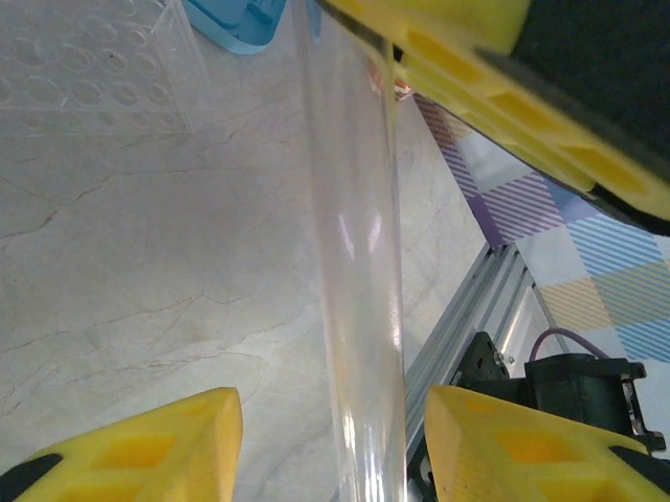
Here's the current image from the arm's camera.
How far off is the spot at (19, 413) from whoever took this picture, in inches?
7 in
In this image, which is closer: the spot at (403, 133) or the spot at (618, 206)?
the spot at (618, 206)
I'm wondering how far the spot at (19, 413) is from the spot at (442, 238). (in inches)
16 in
